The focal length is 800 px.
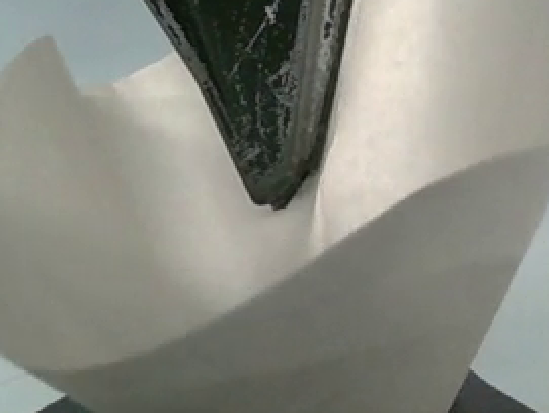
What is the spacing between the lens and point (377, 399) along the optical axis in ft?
0.324

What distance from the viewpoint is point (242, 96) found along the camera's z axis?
14.1 cm

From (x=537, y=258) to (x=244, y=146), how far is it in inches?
25.60

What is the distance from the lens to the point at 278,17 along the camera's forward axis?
137 mm

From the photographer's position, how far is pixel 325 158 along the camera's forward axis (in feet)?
0.430

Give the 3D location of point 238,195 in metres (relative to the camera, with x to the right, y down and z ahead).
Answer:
(-0.006, -0.002, 0.143)

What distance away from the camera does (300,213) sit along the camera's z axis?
5.37 inches

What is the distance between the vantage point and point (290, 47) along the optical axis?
5.29 inches

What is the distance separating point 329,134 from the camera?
0.431 ft

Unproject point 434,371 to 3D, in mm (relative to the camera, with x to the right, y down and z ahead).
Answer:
(20, 21, 99)

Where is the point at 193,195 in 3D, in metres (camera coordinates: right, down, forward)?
(-0.014, -0.002, 0.142)

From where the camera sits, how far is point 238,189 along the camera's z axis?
144 mm

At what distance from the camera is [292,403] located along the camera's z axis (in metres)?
0.094
